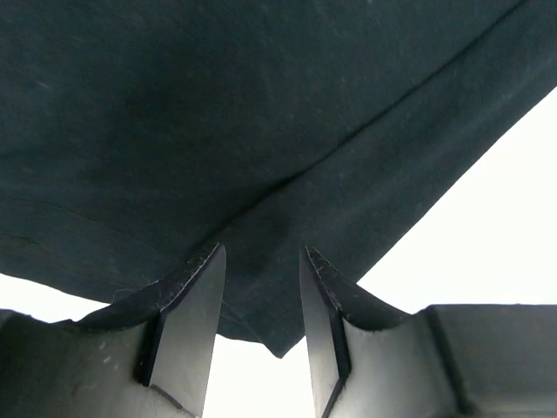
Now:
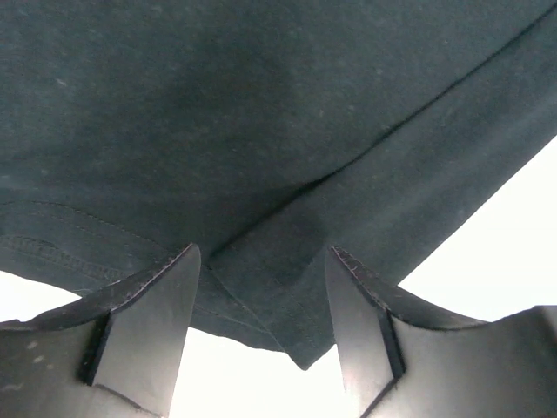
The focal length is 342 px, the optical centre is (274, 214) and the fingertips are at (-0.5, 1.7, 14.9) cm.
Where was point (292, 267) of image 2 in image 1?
[266, 262]
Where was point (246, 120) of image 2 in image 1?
[222, 122]
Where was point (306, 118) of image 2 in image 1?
[278, 121]
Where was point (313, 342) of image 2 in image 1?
[286, 330]
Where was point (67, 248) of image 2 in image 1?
[49, 244]
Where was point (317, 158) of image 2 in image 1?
[288, 158]
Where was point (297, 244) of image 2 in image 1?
[270, 240]
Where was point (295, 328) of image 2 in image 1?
[269, 318]
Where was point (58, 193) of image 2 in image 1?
[42, 191]
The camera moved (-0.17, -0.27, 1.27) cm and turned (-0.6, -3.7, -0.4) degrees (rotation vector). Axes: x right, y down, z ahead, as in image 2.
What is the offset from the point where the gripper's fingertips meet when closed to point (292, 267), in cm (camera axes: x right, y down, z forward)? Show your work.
Match in image 1: (266, 262)
Lens distortion: small
With the camera's turn undone = (266, 262) rotated by (0.6, 3.7, 0.4) degrees = (288, 258)
Shift in y = 258 − 267 = -9 px, too small to triangulate
Depth ≈ 16.4 cm
Right of the camera = (x − centre x) × depth ÷ focal length = (292 − 274) × 16.4 ÷ 342 = 0.9 cm
Down from the camera = (y − centre y) × depth ÷ focal length = (267 − 214) × 16.4 ÷ 342 = 2.5 cm
From the fingertips = (right, down, depth) − fingertips = (0.9, 2.5, 16.4) − (-0.5, 1.7, 14.9) = (1.4, 0.8, 1.5) cm
Would closing now pinch that exact spot? maybe
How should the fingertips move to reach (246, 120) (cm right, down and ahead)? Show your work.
Match in image 1: (222, 122)
Lens distortion: small
With the camera's turn undone = (222, 122) rotated by (0.6, 3.7, 0.4) degrees = (245, 119)
Shift in x = 245 − 246 = -1 px, too small to triangulate
Depth ≈ 13.3 cm
Right of the camera = (x − centre x) × depth ÷ focal length = (246 − 274) × 13.3 ÷ 342 = -1.1 cm
Down from the camera = (y − centre y) × depth ÷ focal length = (120 − 214) × 13.3 ÷ 342 = -3.7 cm
From the fingertips = (right, down, depth) − fingertips = (-1.1, -3.7, 13.3) − (-0.5, 1.7, 14.9) = (-0.6, -5.4, -1.6) cm
Would closing now pinch that exact spot? no
